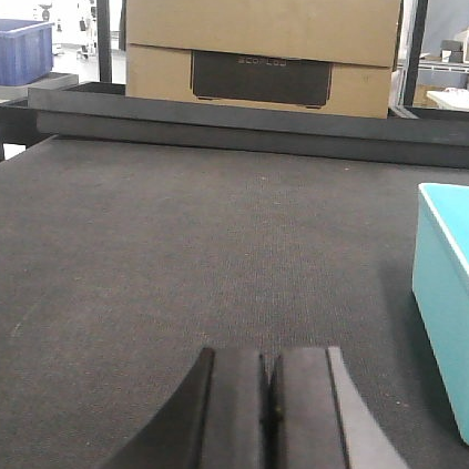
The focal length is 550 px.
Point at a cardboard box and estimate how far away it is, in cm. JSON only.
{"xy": [262, 17], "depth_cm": 93.8}
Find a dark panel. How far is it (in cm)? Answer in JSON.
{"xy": [262, 78], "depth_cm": 98.4}
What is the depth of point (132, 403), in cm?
34.2
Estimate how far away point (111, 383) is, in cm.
35.8
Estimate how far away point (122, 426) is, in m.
0.323
